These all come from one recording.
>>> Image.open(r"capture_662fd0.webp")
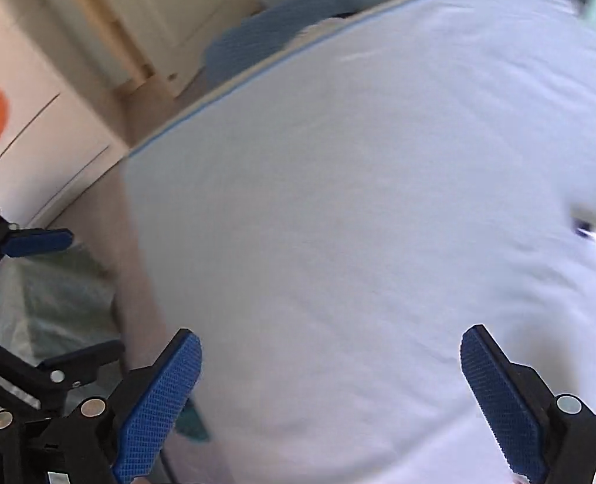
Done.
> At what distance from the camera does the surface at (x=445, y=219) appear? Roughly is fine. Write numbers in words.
twenty-six centimetres
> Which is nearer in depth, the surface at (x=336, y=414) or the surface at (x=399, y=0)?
the surface at (x=336, y=414)
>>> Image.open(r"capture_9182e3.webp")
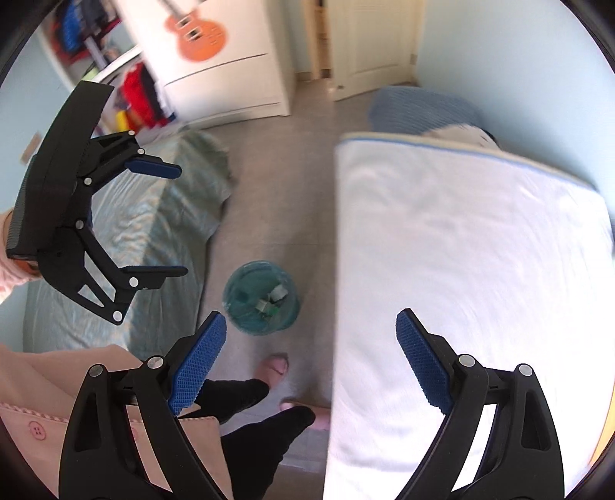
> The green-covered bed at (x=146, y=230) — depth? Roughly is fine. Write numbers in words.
sixty-one centimetres
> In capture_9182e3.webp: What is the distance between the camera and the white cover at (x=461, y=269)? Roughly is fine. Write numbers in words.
twenty-two centimetres
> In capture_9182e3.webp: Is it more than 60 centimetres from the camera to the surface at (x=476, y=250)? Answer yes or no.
no
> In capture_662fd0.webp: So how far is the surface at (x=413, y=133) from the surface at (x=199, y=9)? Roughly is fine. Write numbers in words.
one hundred seventy centimetres
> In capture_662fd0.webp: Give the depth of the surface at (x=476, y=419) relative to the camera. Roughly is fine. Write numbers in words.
twenty centimetres
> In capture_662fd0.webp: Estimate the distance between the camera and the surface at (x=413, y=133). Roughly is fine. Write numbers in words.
thirty centimetres
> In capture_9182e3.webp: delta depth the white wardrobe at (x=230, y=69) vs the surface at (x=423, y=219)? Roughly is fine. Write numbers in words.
seventy-six centimetres
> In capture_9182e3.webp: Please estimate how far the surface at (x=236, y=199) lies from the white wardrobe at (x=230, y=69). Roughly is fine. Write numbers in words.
eighty centimetres
